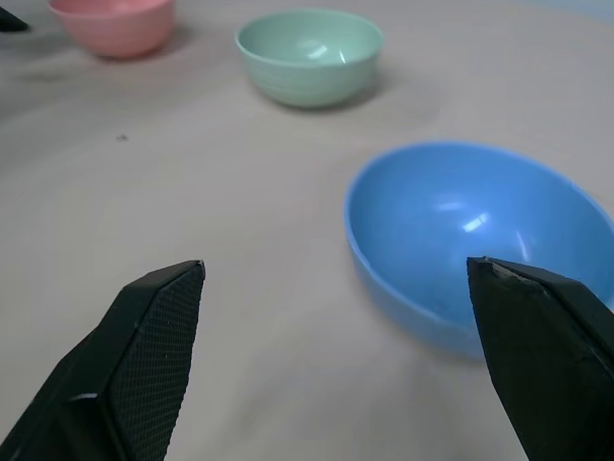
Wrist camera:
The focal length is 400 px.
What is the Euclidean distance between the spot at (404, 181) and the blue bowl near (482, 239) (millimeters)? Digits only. 60
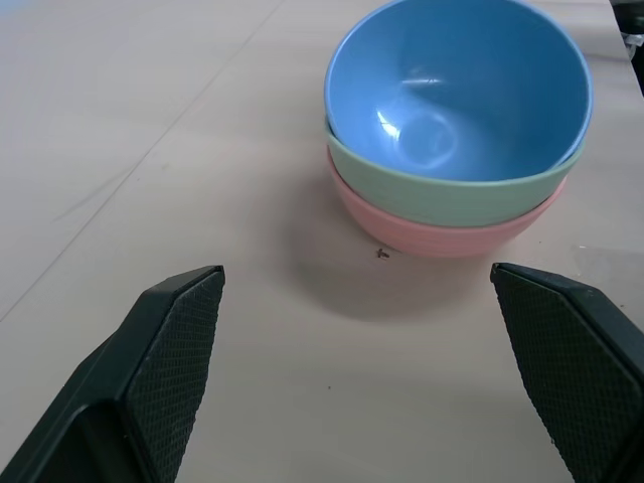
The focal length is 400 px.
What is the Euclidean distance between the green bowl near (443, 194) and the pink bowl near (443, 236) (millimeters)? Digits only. 26
